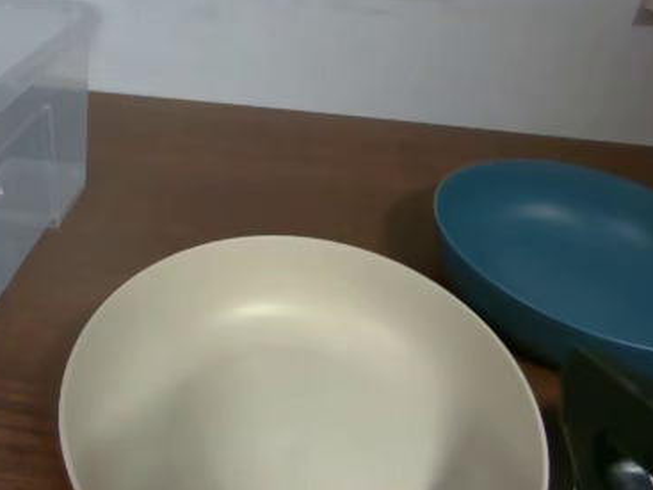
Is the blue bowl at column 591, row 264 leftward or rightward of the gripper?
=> right
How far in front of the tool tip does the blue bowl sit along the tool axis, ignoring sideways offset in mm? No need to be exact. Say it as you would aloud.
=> two hundred eighty-one millimetres
